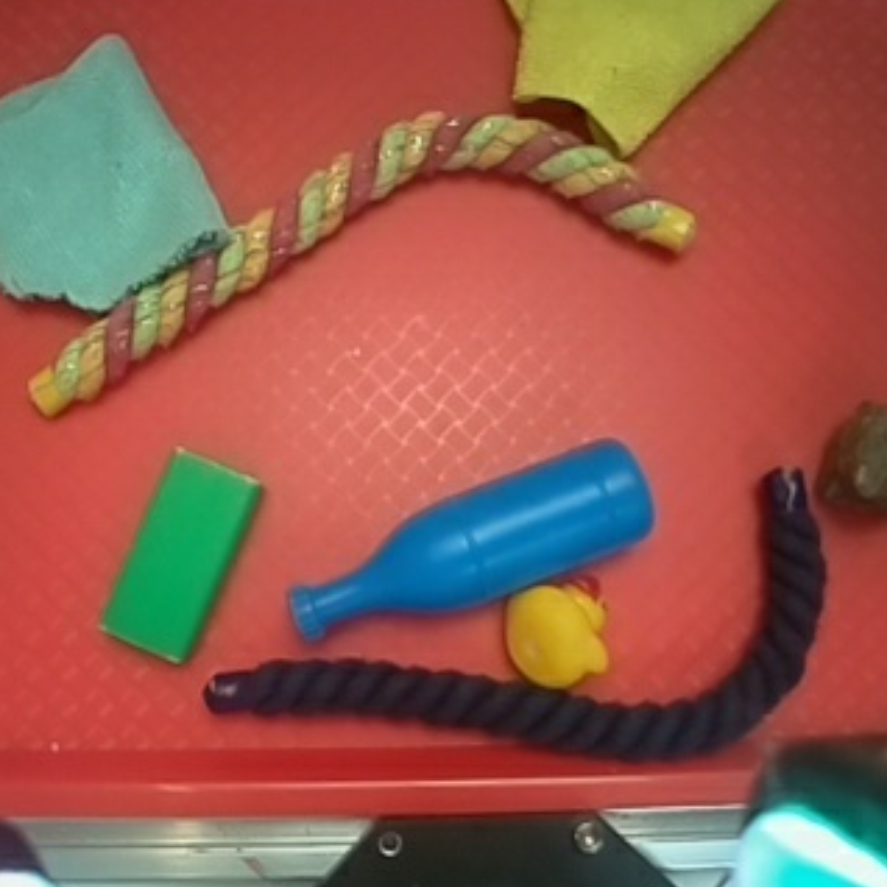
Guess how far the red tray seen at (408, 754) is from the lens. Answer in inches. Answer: 11.3 in
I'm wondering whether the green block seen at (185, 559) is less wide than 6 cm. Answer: yes
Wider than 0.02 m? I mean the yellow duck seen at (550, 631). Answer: yes
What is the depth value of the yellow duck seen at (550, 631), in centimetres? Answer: 28.2 cm
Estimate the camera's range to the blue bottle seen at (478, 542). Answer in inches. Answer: 10.9 in
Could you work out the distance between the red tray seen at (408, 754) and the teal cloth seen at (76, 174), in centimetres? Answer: 21.8 cm
